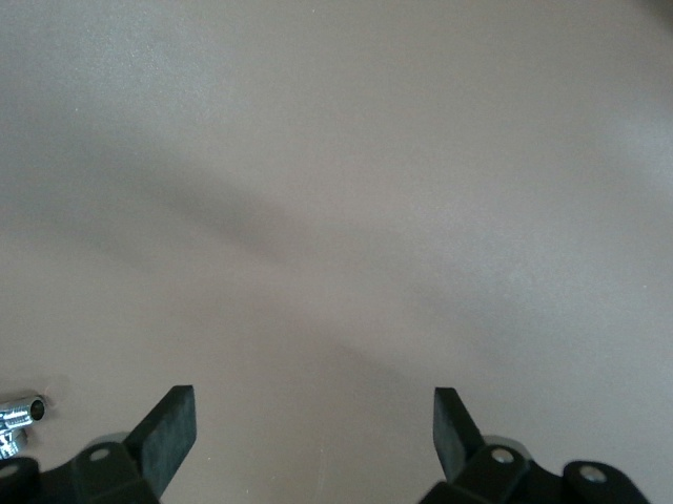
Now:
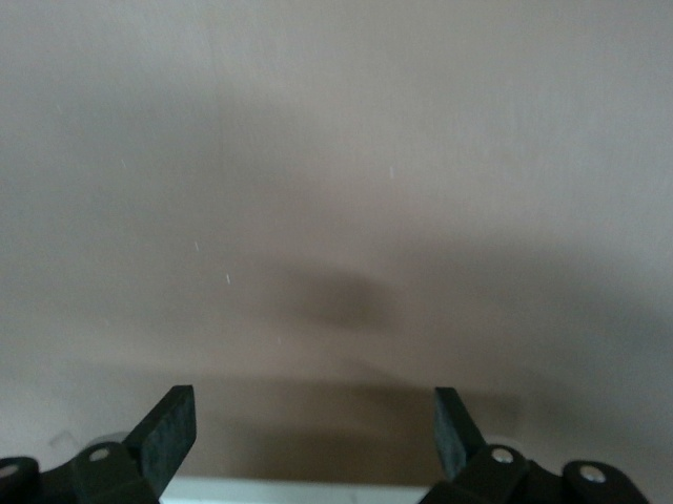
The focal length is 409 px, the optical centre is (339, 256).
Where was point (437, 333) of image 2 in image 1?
out of view
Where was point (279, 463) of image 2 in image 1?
out of view
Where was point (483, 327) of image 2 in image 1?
out of view
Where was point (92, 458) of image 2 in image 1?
on the gripper
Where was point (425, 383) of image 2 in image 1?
out of view
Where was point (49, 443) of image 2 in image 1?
out of view
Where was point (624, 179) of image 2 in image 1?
out of view
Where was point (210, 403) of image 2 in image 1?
out of view
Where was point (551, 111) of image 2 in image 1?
hidden
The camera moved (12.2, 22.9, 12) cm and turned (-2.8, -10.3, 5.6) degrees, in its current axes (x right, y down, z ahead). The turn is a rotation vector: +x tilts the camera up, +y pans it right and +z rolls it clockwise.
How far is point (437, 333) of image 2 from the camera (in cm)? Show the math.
In image 1: out of view, so can't triangulate
Depth by eye ≈ 23.3 cm
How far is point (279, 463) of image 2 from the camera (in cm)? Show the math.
In image 1: out of view, so can't triangulate
Depth by eye ≈ 26.6 cm
